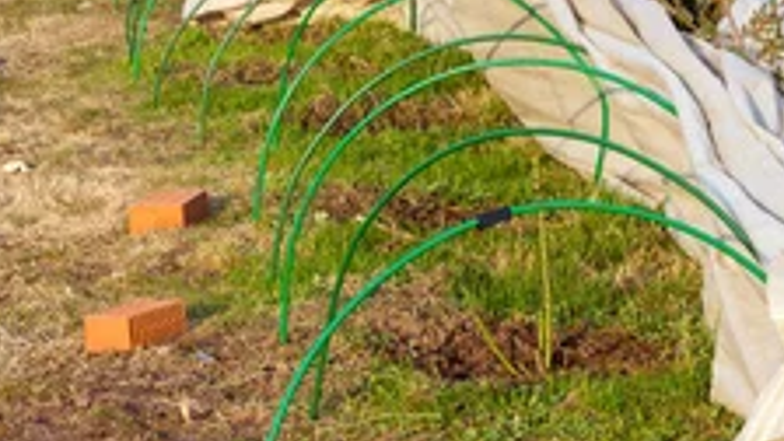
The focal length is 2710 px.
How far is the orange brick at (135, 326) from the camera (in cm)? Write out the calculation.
Endpoints: (82, 337), (187, 313)
Real size ~ 26.3 cm
Size in pixels = sqrt((187 - 82)**2 + (337 - 313)**2) = 108 px
Depth = focal length * real size / size in pixels = 2710 * 26.3 / 108 = 659.9 cm
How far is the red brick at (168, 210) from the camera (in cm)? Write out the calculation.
Endpoints: (126, 218), (210, 205)
Real size ~ 24.9 cm
Size in pixels = sqrt((210 - 126)**2 + (218 - 205)**2) = 85 px
Depth = focal length * real size / size in pixels = 2710 * 24.9 / 85 = 793.9 cm
